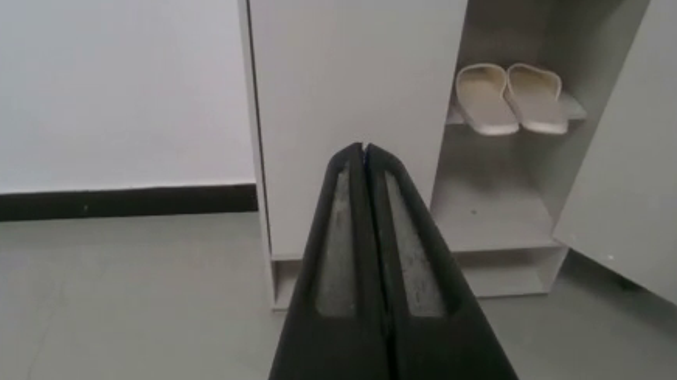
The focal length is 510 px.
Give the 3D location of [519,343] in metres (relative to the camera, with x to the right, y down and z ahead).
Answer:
(0.275, 0.235, 0.795)

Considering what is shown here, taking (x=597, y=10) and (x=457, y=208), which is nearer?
(x=597, y=10)

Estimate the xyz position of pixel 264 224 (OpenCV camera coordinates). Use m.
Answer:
(-0.097, 0.044, 0.665)

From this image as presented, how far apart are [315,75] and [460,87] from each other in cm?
24.9

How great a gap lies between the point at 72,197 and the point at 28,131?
14.5 cm

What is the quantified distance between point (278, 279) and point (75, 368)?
1.049 feet

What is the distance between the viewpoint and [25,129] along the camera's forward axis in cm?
82.4

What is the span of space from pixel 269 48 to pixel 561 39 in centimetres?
46.9

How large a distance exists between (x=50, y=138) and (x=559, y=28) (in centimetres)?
82.1

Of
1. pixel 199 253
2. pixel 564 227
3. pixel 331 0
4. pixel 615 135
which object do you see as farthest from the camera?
pixel 199 253

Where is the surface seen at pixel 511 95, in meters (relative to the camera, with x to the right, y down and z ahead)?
(0.231, -0.127, 0.694)

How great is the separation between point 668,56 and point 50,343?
2.930 feet

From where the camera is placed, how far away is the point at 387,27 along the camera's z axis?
515 millimetres

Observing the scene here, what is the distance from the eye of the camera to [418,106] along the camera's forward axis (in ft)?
1.91

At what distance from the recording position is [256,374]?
0.73 metres

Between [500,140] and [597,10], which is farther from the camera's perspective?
[500,140]

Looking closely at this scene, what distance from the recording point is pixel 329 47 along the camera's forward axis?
0.52 meters

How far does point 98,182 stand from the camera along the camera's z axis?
0.91 metres

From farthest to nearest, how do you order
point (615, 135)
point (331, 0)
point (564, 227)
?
point (564, 227), point (615, 135), point (331, 0)

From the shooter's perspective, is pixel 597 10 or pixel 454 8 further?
pixel 597 10

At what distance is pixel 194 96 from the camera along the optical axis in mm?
818

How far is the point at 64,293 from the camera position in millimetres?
828

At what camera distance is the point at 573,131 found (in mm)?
718
